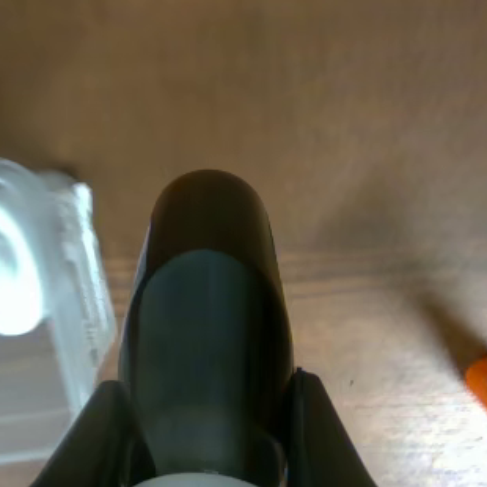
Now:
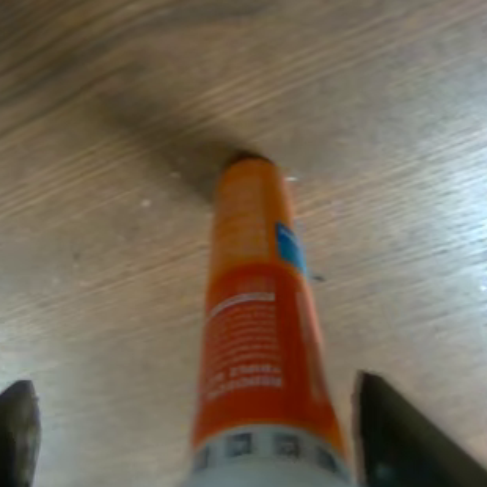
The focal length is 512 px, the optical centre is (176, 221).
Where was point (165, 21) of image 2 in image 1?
[482, 263]
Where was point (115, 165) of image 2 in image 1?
[410, 333]
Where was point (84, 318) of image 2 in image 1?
hidden
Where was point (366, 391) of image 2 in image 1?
on the gripper
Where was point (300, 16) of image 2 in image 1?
out of view
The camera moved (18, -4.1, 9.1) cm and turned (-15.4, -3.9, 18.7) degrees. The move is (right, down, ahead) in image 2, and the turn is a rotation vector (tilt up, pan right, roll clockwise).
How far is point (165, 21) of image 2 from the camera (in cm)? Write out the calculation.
Match in image 1: (482, 263)
Lens distortion: small
Corrected for the turn = (482, 263) rotated by (15.4, 3.9, -18.7) degrees = (519, 9)
Disparity in x = 519 - 165 = 354 px
Pixels from centre = 519 - 176 = 343 px
Depth = (focal length · move right - pixels from centre · move ahead) / disparity = (512 · 18 - 343 · 9.1) / 354 = (9216 - 3121.3) / 354 = 6094.7 / 354 = 17.2 cm
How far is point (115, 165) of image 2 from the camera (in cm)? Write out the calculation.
Match in image 1: (410, 333)
Lens distortion: small
Corrected for the turn = (410, 333) rotated by (15.4, 3.9, -18.7) degrees = (455, 108)
Disparity in x = 455 - 115 = 340 px
Pixels from centre = 455 - 176 = 279 px
Depth = (focal length · move right - pixels from centre · move ahead) / disparity = (512 · 18 - 279 · 9.1) / 340 = (9216 - 2538.9) / 340 = 6677.1 / 340 = 19.6 cm
